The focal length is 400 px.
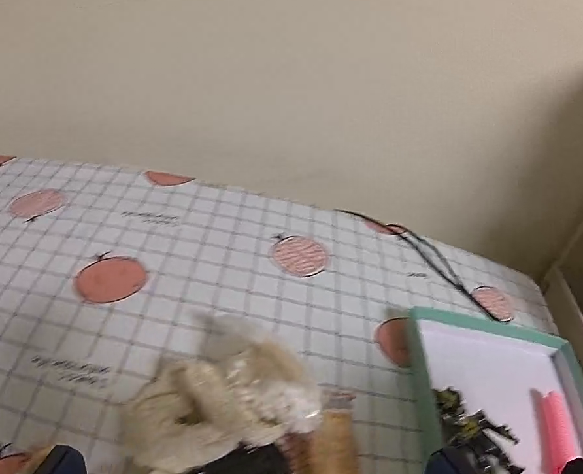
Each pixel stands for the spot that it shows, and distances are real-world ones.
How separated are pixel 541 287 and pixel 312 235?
0.461 meters

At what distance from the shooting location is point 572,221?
56.6 cm

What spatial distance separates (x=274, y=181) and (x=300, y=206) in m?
0.096

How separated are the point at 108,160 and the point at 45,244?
0.838 feet

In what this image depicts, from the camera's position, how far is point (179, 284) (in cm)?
36.3

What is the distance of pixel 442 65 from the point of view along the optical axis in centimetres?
47.9

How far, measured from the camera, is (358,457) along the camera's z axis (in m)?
0.261

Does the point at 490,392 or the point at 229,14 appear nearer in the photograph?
the point at 490,392

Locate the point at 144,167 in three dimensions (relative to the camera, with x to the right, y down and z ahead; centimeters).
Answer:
(-22.3, -11.6, 59.2)

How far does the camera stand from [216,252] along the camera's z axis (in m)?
0.411

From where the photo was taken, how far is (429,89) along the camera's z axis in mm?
500

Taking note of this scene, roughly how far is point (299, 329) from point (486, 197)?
0.399 meters

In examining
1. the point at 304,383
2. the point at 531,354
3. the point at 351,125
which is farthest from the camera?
the point at 351,125

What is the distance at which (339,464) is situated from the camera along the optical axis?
231 millimetres

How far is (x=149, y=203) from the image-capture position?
457 mm

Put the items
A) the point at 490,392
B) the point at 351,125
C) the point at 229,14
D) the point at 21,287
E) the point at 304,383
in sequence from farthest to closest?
the point at 351,125, the point at 229,14, the point at 490,392, the point at 21,287, the point at 304,383

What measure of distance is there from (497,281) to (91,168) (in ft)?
1.893

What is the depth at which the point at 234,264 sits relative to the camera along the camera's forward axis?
0.401 m

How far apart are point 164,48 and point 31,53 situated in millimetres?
219

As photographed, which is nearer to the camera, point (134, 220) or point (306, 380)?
point (306, 380)

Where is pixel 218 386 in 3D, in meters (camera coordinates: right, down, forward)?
(-0.043, 0.088, 0.223)

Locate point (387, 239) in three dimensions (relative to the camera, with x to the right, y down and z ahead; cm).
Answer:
(12.3, 0.0, 51.0)

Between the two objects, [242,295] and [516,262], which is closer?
[242,295]
